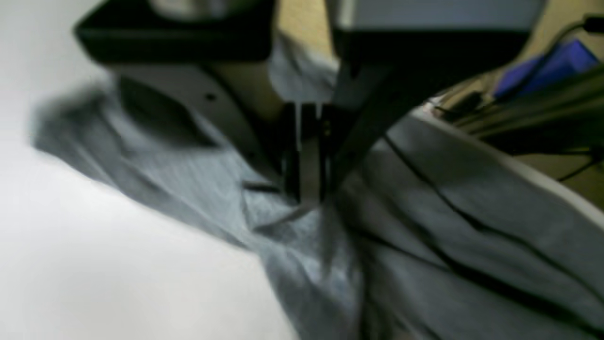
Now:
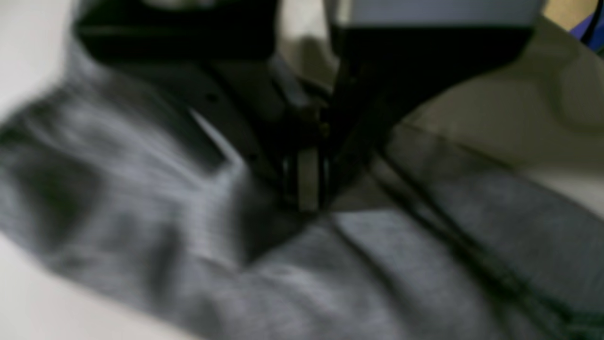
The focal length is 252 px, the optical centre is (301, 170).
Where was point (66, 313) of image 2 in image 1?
out of view
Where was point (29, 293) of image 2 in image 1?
out of view
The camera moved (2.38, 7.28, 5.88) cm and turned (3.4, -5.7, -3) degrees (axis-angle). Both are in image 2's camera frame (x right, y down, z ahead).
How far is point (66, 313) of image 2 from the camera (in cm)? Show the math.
Match in image 1: out of view, so can't triangulate
Estimated depth: about 14.8 cm
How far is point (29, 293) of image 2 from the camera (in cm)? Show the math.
Match in image 1: out of view, so can't triangulate
Estimated depth: about 15.2 cm
